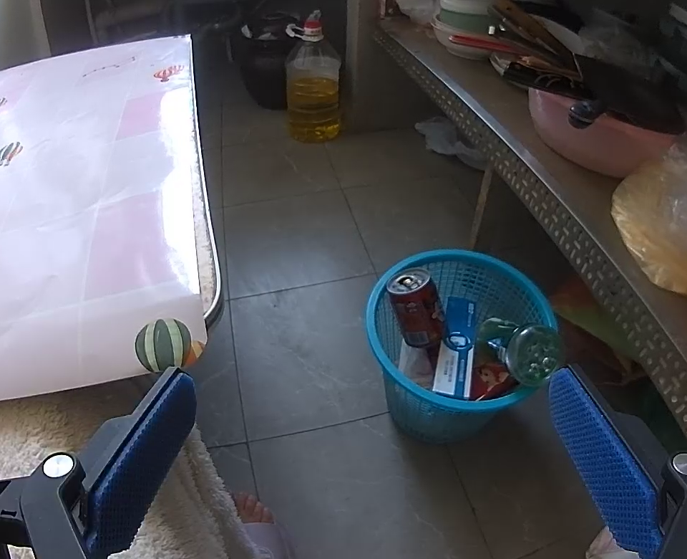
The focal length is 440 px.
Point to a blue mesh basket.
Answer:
(513, 275)

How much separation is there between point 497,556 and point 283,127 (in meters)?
1.23

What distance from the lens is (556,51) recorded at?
0.55m

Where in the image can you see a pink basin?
(592, 128)

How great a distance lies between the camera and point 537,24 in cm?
53.9

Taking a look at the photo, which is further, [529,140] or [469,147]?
[469,147]

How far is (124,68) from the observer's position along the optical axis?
48.7 centimetres

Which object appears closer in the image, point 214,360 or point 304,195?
point 214,360

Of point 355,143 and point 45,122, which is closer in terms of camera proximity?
point 45,122

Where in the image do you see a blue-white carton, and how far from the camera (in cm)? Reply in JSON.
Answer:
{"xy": [456, 354], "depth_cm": 56.3}

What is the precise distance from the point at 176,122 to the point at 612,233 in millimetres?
477

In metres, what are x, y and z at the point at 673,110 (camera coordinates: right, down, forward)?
(0.472, -0.237, 0.466)

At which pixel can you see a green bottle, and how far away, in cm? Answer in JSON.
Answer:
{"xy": [524, 347], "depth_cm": 45.5}

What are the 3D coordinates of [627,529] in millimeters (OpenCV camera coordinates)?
(52, 49, 61)

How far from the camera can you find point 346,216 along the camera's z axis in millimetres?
1013

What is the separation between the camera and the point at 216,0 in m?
1.31

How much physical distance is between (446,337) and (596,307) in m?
0.28

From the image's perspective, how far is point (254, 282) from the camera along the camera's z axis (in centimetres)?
87.6

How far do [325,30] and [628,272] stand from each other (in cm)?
106.1

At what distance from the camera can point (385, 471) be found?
0.62 meters

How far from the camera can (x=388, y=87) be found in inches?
46.14

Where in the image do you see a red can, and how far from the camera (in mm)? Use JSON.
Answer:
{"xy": [416, 307], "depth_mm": 552}
